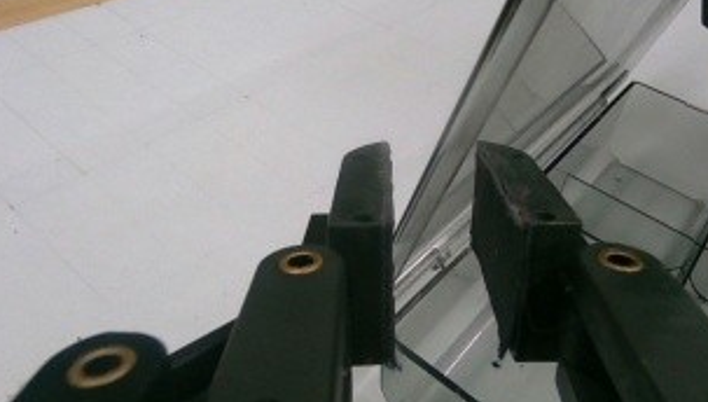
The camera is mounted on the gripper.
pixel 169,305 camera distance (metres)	0.194
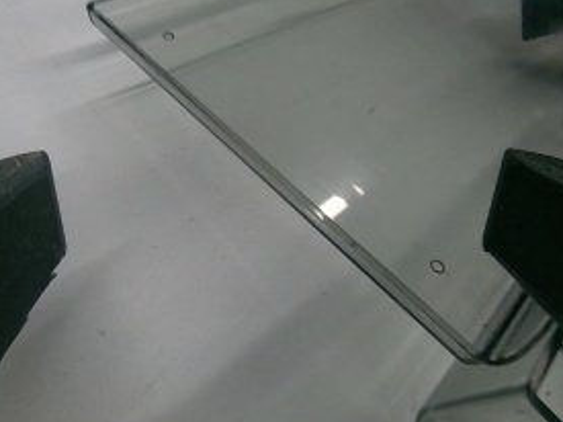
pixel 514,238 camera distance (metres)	0.073
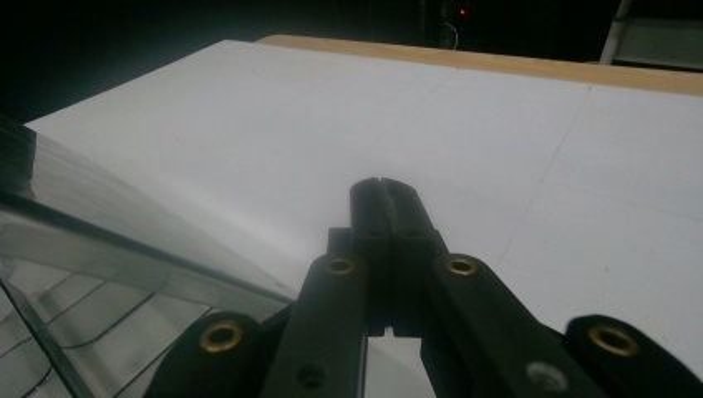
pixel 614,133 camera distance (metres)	0.251
